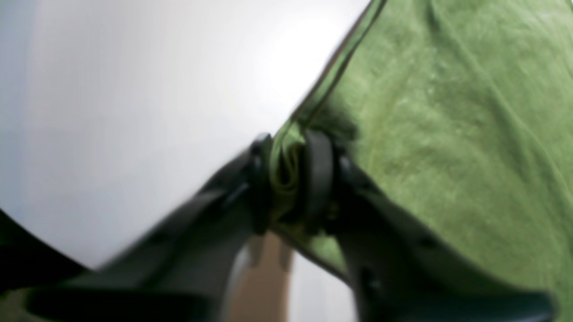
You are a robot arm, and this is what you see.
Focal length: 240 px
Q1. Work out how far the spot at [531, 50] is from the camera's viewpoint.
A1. 146 millimeters

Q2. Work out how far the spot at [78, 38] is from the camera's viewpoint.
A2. 92 millimeters

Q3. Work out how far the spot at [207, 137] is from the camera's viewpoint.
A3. 105 millimeters

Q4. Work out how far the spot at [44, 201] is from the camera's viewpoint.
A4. 92 millimeters

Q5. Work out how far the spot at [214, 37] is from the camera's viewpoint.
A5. 103 millimeters

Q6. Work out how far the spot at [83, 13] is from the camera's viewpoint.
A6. 92 millimeters

